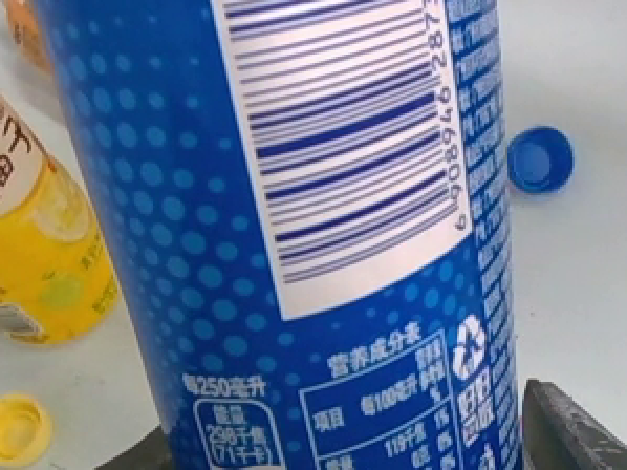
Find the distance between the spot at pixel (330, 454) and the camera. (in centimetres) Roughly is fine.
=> 9 centimetres.
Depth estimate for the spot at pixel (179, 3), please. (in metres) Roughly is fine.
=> 0.08 metres.
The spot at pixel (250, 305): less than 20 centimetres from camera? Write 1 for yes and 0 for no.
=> 1
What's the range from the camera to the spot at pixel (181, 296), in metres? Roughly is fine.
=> 0.09 metres.
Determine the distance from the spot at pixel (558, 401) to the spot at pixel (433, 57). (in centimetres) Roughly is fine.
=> 7 centimetres.
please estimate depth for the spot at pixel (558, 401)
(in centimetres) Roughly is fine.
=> 13 centimetres.
